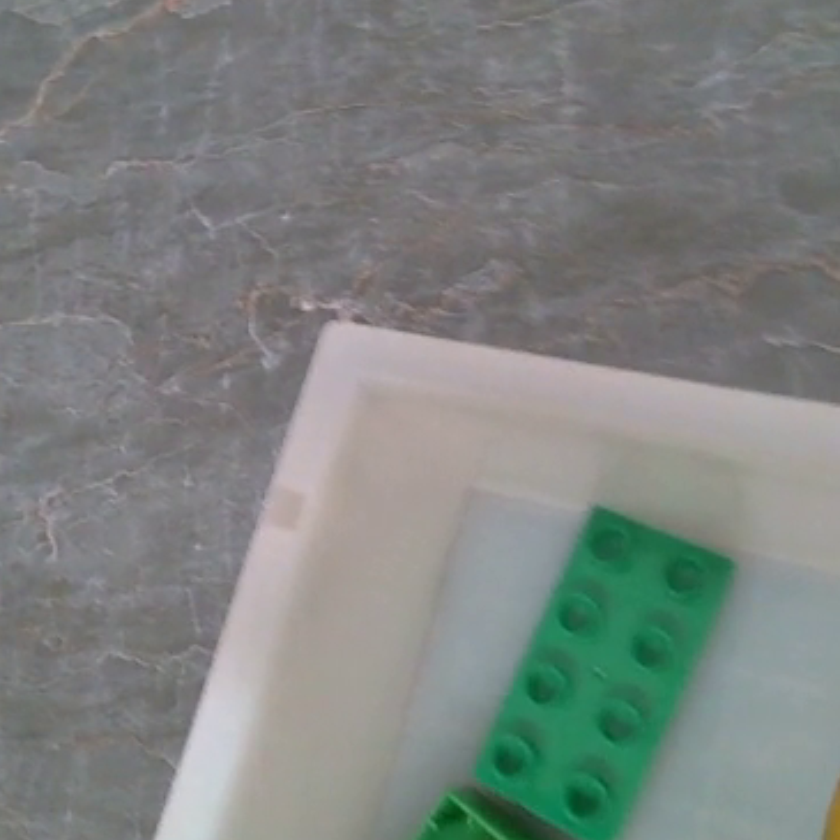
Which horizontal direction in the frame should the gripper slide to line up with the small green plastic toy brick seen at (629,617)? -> right
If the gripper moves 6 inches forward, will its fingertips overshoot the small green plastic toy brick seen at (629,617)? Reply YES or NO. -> YES
